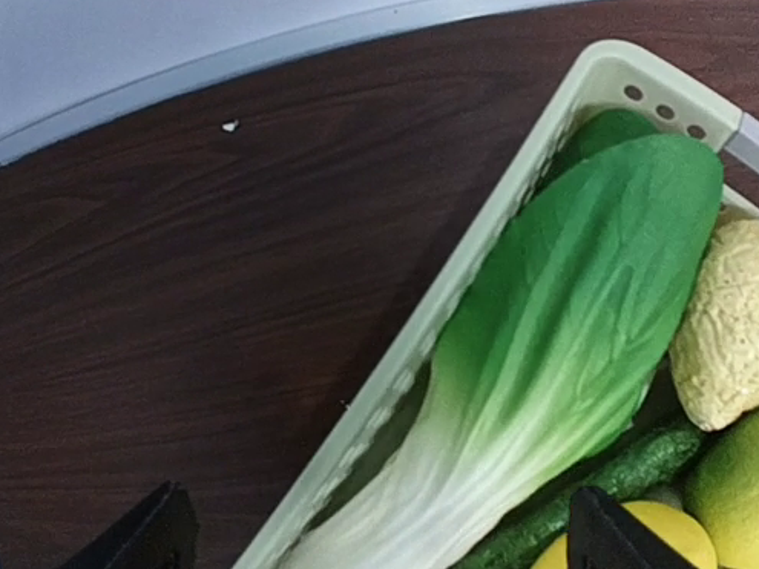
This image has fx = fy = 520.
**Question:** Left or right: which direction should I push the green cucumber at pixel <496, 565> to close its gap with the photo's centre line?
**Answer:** left

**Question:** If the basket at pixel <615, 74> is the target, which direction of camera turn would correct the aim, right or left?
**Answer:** right

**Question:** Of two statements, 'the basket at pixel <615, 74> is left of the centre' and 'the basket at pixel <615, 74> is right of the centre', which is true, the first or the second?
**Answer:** the second

